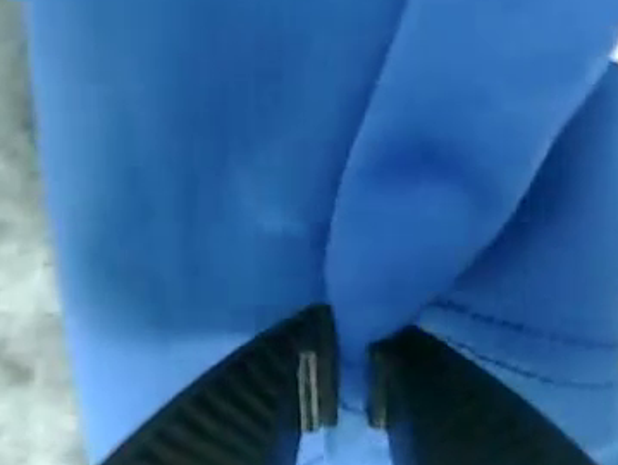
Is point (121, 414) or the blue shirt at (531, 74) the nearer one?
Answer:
Looks like the blue shirt at (531, 74).
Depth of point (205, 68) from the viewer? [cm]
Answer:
About 10.9 cm from the camera.
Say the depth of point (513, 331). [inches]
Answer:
It's 4.8 in away.
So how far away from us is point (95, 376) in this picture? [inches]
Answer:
5.5 in, roughly.
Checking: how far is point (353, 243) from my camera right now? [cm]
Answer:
11.7 cm from the camera.
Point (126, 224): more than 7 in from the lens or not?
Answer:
No.
